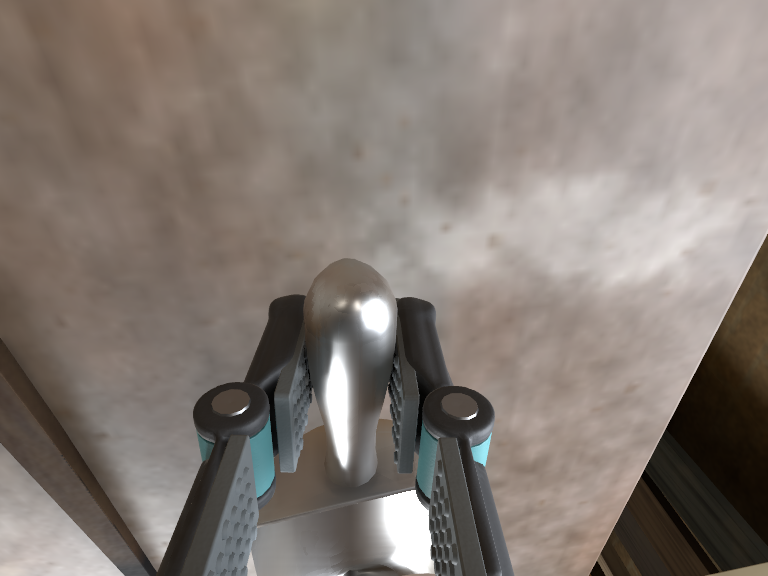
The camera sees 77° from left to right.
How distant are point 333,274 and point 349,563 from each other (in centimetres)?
21.1

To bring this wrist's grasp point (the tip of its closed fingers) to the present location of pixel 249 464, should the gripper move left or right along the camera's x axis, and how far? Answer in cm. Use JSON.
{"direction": "left", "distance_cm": 1.7}

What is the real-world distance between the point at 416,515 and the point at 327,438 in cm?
8.9

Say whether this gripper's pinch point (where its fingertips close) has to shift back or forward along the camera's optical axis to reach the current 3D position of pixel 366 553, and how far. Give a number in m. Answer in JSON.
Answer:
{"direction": "forward", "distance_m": 0.114}

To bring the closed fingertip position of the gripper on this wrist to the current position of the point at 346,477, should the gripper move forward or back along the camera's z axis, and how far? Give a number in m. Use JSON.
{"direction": "forward", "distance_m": 0.021}

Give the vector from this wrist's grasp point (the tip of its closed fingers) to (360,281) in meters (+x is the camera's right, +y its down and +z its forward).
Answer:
(0.004, -0.021, -0.030)

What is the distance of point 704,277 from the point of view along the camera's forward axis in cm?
20.8

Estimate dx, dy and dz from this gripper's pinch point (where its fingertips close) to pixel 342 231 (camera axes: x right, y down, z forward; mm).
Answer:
(-6, -40, 39)

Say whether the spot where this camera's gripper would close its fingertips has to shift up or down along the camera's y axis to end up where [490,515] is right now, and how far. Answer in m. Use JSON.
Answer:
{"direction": "down", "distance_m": 0.021}

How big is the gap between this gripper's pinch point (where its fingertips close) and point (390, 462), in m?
0.053

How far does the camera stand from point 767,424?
39.02 inches

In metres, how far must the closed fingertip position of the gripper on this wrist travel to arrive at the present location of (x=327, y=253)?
0.056

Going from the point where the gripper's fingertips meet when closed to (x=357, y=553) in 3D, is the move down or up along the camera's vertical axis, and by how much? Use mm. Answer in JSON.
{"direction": "down", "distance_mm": 116}

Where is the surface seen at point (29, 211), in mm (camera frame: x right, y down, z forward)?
(-114, -25, 155)

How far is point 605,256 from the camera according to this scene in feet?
0.639

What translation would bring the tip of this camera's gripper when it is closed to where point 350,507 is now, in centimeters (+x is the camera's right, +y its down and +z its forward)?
(-0.6, 7.9, 8.4)

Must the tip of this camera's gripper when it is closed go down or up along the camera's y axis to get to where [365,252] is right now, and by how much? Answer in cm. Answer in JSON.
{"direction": "up", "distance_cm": 3.3}

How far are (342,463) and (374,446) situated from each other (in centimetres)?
1.1

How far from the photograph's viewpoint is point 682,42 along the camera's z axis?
0.485 ft

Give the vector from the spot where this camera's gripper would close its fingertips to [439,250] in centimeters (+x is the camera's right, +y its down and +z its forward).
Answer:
(3.0, -3.4, 4.9)
